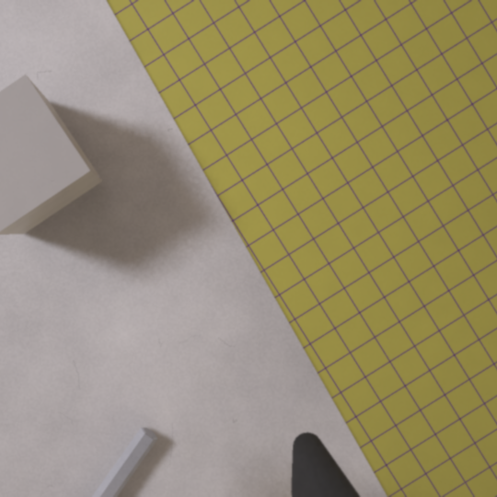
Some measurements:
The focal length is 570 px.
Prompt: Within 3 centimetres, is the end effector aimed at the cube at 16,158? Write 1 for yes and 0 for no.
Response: 0

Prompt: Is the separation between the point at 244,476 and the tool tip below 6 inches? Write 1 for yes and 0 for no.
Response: 1

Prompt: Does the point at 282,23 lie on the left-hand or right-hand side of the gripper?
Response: Right

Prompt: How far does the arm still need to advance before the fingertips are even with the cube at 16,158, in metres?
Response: 0.03 metres

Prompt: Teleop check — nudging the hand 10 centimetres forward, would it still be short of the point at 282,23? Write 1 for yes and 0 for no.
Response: 0

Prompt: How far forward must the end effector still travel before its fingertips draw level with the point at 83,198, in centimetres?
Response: 6 centimetres

